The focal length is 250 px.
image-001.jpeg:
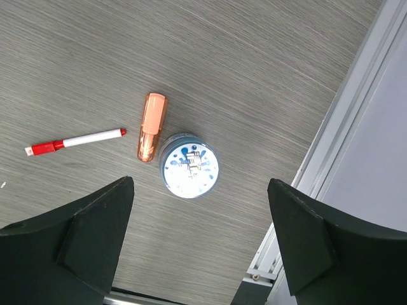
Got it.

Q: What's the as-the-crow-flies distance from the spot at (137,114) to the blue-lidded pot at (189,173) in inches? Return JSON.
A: {"answer_in": 4.2}
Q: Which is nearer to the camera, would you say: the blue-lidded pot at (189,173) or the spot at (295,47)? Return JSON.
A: {"answer": "blue-lidded pot at (189,173)"}
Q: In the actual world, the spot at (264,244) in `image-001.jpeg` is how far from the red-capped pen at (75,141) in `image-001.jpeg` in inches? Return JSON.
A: {"answer_in": 12.2}
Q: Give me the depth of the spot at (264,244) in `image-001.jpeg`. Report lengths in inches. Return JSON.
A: {"answer_in": 15.4}
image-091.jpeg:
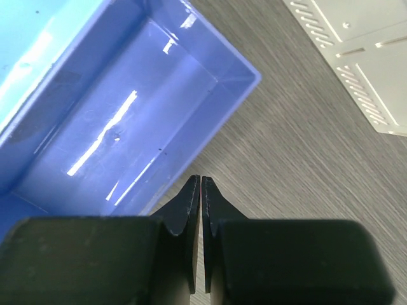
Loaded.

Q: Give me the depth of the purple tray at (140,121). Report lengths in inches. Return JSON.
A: {"answer_in": 7.2}
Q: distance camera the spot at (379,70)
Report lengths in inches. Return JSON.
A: {"answer_in": 6.4}
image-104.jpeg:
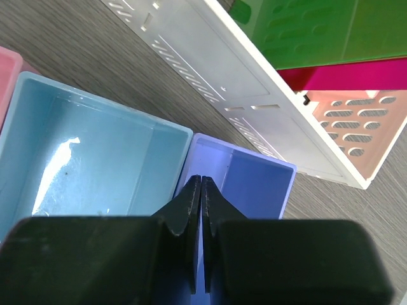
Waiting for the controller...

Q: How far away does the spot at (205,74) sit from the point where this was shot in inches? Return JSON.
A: {"answer_in": 6.3}
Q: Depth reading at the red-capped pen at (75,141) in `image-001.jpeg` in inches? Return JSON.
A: {"answer_in": 11.5}
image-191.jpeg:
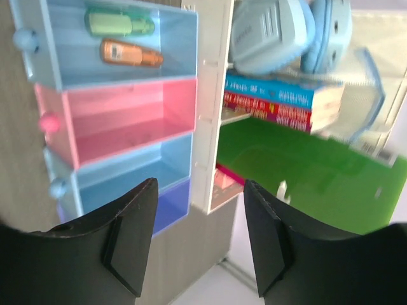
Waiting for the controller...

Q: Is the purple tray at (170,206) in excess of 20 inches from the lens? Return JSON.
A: {"answer": false}
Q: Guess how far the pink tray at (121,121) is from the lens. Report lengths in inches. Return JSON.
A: {"answer_in": 13.2}
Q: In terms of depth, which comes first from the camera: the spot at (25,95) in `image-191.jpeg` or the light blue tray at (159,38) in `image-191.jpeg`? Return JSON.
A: {"answer": "spot at (25,95) in `image-191.jpeg`"}
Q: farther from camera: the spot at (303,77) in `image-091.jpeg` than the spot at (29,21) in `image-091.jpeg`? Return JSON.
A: {"answer": true}
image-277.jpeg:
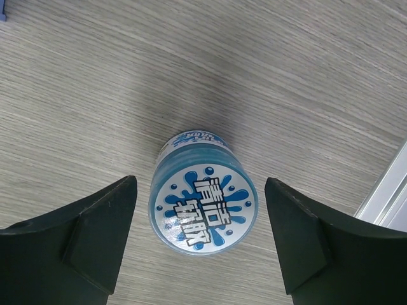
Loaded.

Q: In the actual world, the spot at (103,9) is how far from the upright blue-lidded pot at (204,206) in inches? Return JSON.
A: {"answer_in": 5.7}
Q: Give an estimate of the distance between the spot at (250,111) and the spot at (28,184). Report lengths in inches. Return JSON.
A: {"answer_in": 7.3}
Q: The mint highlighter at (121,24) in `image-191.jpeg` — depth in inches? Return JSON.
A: {"answer_in": 11.0}
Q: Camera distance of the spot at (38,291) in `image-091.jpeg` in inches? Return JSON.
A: {"answer_in": 1.1}
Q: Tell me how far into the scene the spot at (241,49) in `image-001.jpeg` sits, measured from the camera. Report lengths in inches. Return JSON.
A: {"answer_in": 12.5}
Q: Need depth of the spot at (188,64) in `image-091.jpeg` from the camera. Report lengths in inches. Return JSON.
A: {"answer_in": 7.2}
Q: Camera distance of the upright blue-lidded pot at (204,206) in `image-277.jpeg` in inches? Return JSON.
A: {"answer_in": 5.6}
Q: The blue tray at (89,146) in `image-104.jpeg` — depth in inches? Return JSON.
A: {"answer_in": 6.7}
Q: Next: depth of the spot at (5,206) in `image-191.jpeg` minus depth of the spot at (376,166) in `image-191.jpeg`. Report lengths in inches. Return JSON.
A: {"answer_in": -3.8}
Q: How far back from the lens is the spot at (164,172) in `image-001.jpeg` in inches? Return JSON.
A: {"answer_in": 10.2}
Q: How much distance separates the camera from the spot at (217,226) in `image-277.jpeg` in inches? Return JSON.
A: {"answer_in": 5.8}
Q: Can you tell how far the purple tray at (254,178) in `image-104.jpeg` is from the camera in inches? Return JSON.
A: {"answer_in": 7.3}
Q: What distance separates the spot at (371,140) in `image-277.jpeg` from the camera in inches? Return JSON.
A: {"answer_in": 8.6}
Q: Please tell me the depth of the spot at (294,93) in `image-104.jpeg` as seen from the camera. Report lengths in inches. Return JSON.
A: {"answer_in": 4.9}
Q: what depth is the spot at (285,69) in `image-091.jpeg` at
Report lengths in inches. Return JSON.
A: {"answer_in": 7.7}
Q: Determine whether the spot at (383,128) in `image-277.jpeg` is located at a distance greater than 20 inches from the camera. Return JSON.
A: {"answer": false}
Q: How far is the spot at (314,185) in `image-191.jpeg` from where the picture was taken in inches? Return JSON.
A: {"answer_in": 13.2}
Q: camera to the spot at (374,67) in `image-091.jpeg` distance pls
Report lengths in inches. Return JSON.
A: {"answer_in": 6.5}
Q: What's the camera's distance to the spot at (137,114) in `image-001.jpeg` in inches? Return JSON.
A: {"answer_in": 12.1}
